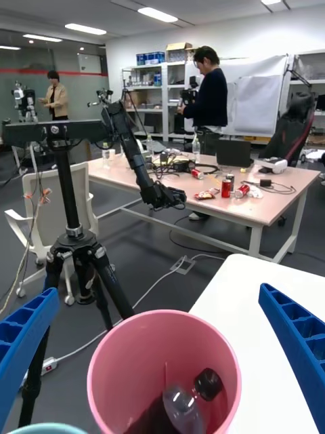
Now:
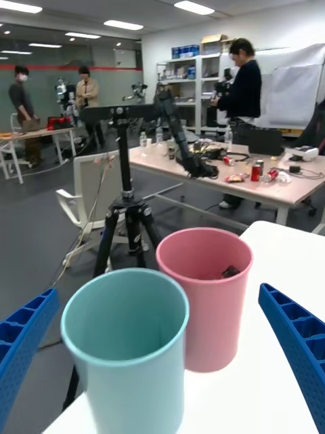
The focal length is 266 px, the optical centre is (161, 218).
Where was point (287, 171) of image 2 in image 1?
[258, 185]
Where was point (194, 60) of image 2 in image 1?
[160, 67]
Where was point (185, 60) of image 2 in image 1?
[151, 66]
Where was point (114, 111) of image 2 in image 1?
[48, 130]
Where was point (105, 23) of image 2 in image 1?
[66, 26]
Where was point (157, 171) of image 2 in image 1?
[121, 186]
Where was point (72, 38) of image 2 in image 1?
[31, 41]
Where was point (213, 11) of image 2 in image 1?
[177, 19]
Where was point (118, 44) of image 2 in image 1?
[82, 48]
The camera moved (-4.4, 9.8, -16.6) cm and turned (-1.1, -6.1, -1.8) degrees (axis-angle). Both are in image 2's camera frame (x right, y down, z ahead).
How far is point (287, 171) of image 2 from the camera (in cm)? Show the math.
In image 1: (258, 185)
Lens distortion: small
Corrected for the turn = (258, 185) rotated by (1.1, 6.1, 1.8) degrees = (293, 182)
Parallax in y = 182 - 171 = 11 px
Pixels from centre = 182 - 218 = -36 px
Depth = (focal length * move down - pixels from centre * move ahead) / parallax = (266 * 9.8 - (-36) * (-16.6)) / 11 = (2606.8 - 597.6) / 11 = 2009.2 / 11 = 182.7 cm
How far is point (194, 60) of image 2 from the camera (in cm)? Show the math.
In image 1: (160, 67)
Lens distortion: small
Corrected for the turn = (160, 67) rotated by (1.1, 6.1, 1.8) degrees = (193, 60)
Parallax in x = 193 - 194 = -1 px, too small to triangulate
Depth by eye: about 661.9 cm
